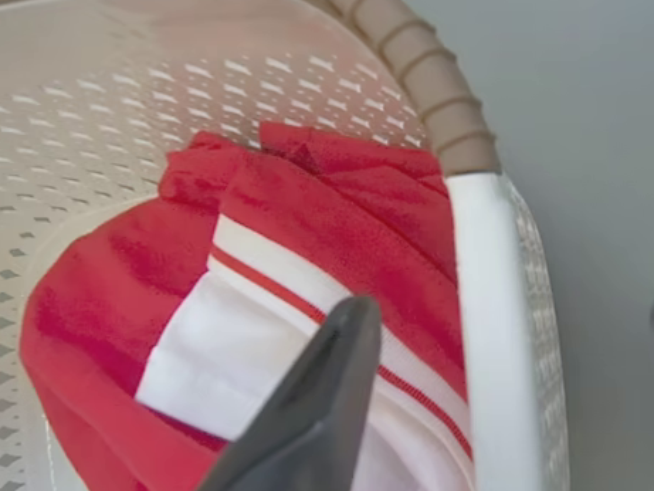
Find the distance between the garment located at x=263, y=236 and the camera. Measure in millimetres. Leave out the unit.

182

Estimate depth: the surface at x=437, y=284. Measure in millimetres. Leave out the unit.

174

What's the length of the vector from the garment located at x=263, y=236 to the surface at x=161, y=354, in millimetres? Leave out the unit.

40

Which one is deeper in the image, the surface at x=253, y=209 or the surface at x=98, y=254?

surface at x=98, y=254

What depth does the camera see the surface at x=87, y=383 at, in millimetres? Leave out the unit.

195

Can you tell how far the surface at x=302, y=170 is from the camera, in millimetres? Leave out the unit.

191

